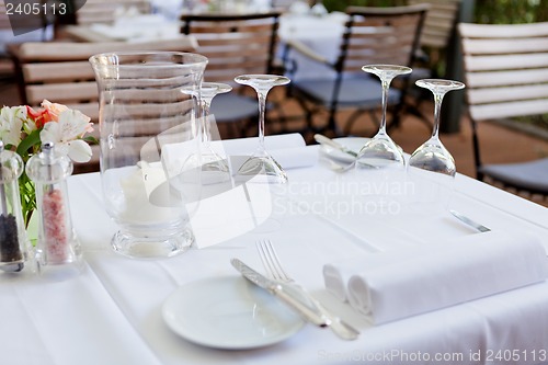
the white plate at (x=229, y=315) or the wine glass at (x=433, y=156) in front = the white plate
viewer distance to the point at (x=99, y=269) = 1.23 metres
measured depth of the glass hurricane candle holder = 1.22 metres
camera depth of the fork = 1.18 metres
measured distance the point at (x=192, y=164) to the wine glass at (x=433, y=156) = 0.38 metres
the salt shaker at (x=54, y=213) depth estimate = 1.18 metres
